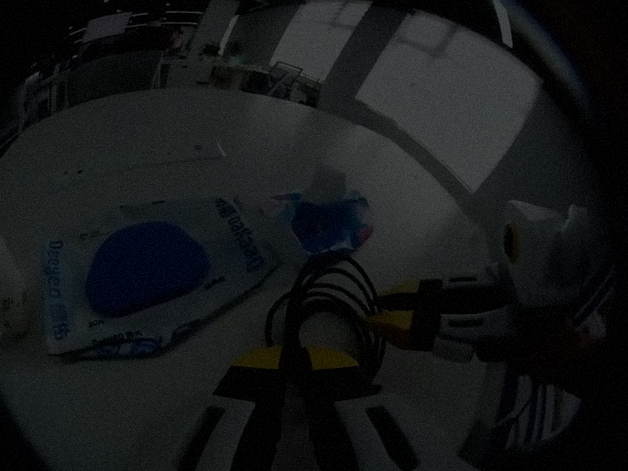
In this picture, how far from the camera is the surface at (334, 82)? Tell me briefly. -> Depth: 211.4 cm.
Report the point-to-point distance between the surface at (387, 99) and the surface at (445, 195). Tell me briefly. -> Looks like 179.2 cm.
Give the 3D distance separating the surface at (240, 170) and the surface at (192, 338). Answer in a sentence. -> It's about 23.3 cm.
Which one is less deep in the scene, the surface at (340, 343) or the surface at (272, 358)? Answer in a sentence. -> I'd say the surface at (272, 358).
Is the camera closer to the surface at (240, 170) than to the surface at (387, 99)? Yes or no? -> Yes.
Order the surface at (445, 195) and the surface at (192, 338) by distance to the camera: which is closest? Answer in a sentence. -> It's the surface at (192, 338).
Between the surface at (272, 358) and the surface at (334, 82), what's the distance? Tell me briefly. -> Just about 307.7 cm.
